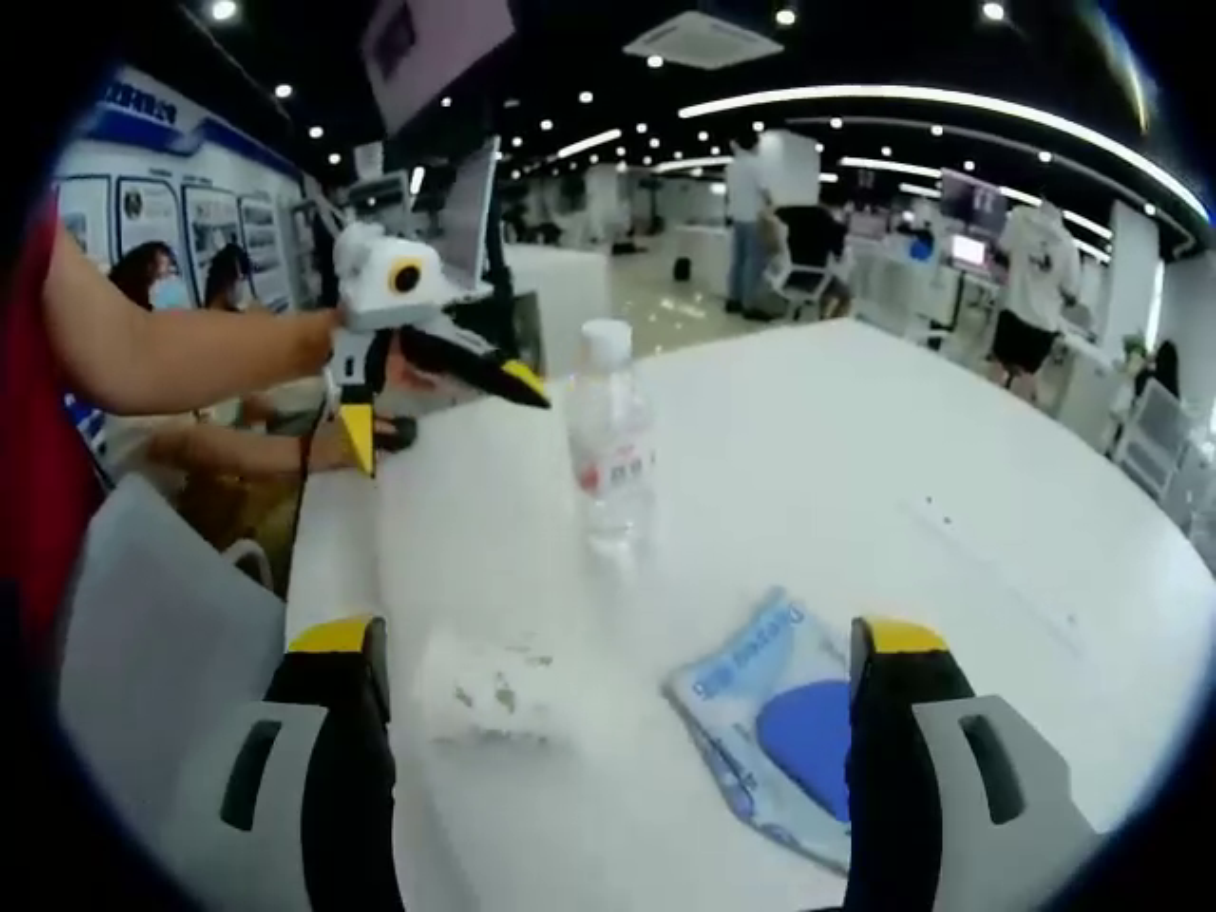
### With the gripper opened to 3.2cm, will the bottle at (610, 418) fit between the fingers?
No

### Report the depth value at the bottle at (610, 418). Measure in centimeters. Reply in plain English.
24.9cm.

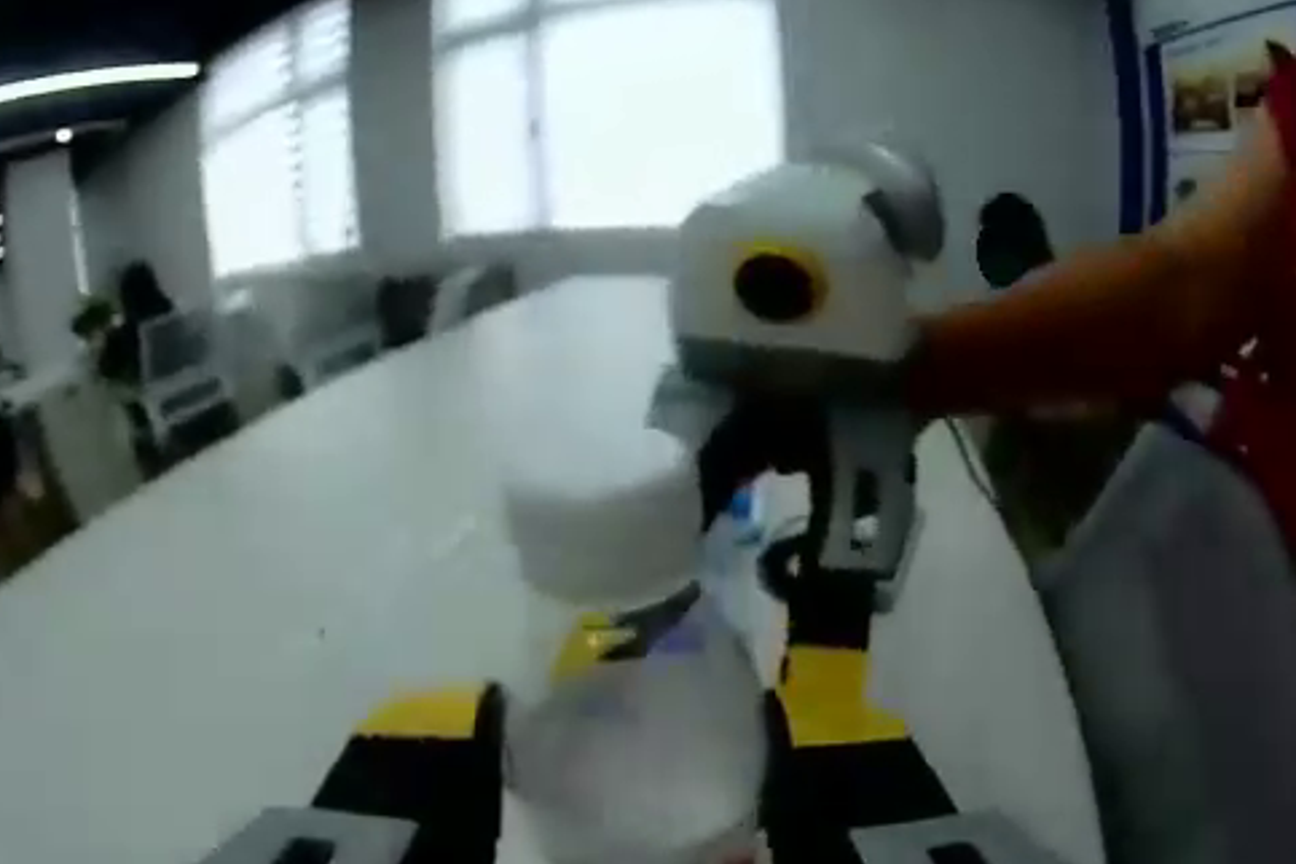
### With the gripper opened to 6cm, will the white cap fit between the fingers?
Yes

### Report the depth value at the bottle at (637, 723). Measure in centimeters. Reply in plain English.
8.5cm.

